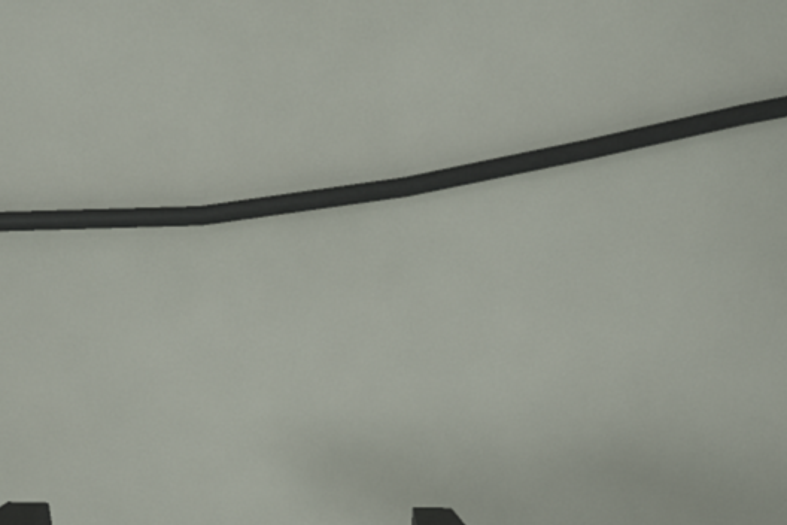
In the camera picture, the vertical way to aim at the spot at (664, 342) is up.
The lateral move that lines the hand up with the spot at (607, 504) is 3.4 inches right.
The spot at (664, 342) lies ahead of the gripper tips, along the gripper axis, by 1.9 inches.
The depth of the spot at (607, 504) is 6.9 inches.
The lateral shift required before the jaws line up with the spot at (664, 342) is 3.6 inches right.
